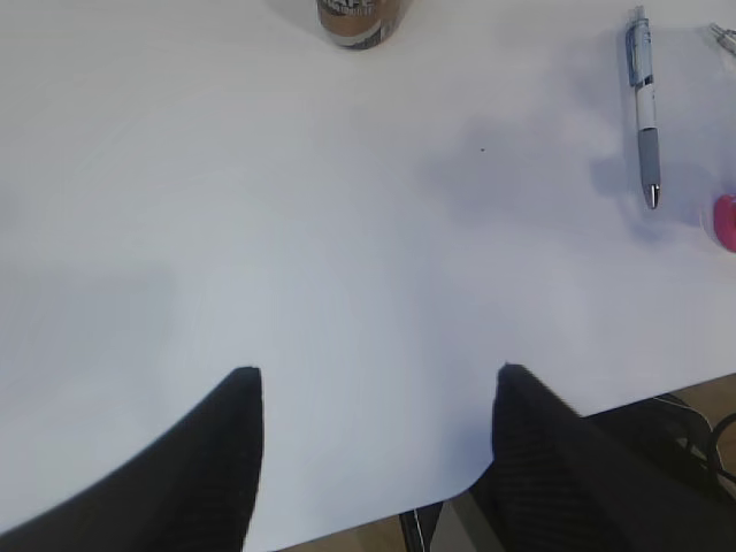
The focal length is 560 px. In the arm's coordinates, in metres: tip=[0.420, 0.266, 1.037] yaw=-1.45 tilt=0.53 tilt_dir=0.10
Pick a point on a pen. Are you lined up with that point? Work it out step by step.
Pen: at (637, 35)
Where the gripper would land: (368, 367)
Offset right in the picture: about 0.190 m
Offset up in the picture: about 0.235 m
Picture right, in the arm's axes = (cos(yaw), sin(yaw)) = (cos(-1.45), sin(-1.45)) = (0.121, -0.993)
Picture up, in the arm's axes = (-sin(yaw), cos(yaw)) = (0.993, 0.121)
Move = offset right * picture right + offset up * picture up = 0.190 * (0.121, -0.993) + 0.235 * (0.993, 0.121) = (0.256, -0.160) m
Goal = tip + move = (0.420, 0.266) + (0.256, -0.160) = (0.676, 0.106) m
Distance to move = sqrt(0.256^2 + (-0.160)^2) = 0.302 m
Lined up (within 0.02 m)? 0.302 >= 0.02, so no
